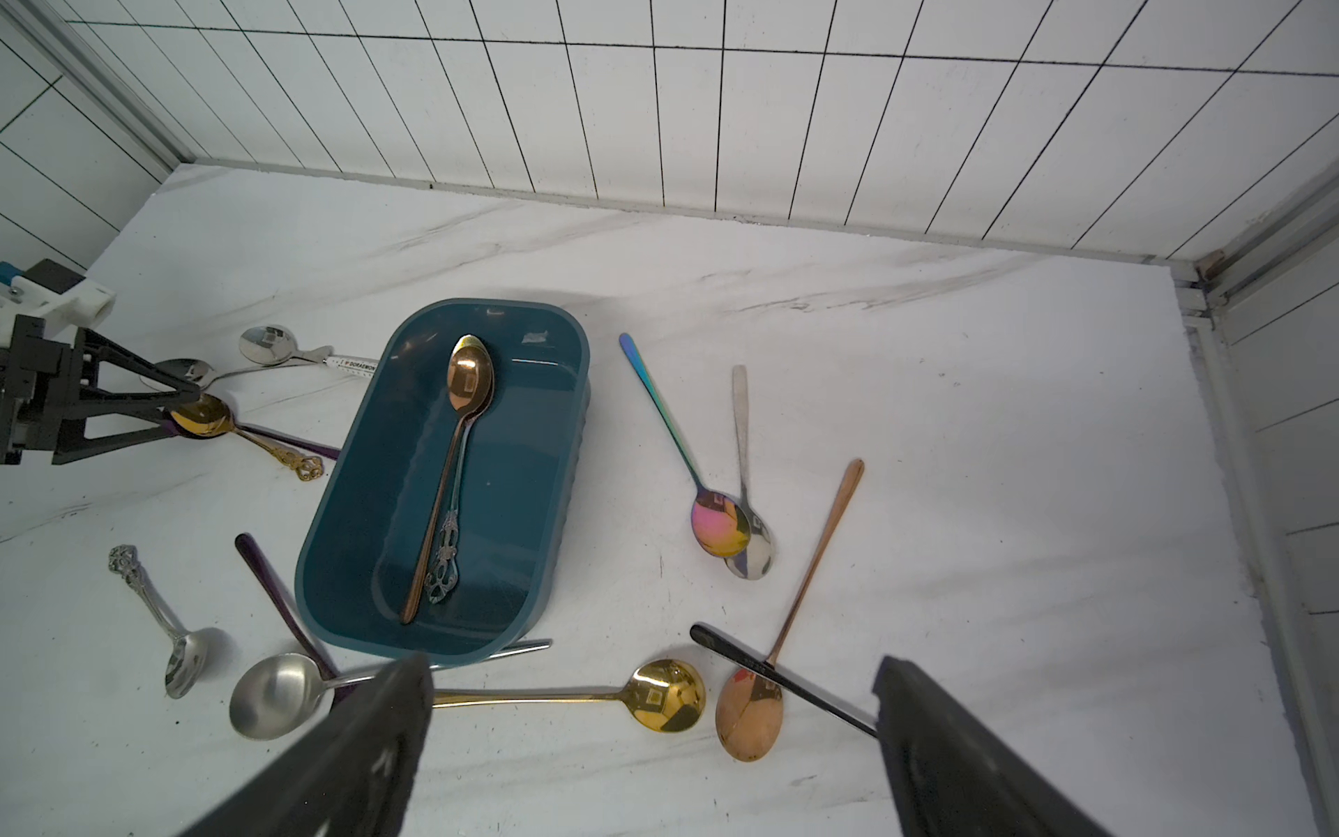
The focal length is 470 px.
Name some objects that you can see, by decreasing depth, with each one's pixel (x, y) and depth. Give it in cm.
- gold spoon: [470, 379]; 39.6 cm
- dark purple spoon: [246, 545]; 38.2 cm
- silver spoon: [443, 575]; 35.3 cm
- blue plastic bin: [357, 560]; 34.2 cm
- silver spoon: [189, 651]; 33.9 cm
- silver spoon: [754, 561]; 33.5 cm
- rainbow spoon: [717, 522]; 32.9 cm
- silver spoon: [279, 693]; 31.7 cm
- gold spoon: [667, 695]; 29.2 cm
- gold spoon: [750, 709]; 28.8 cm

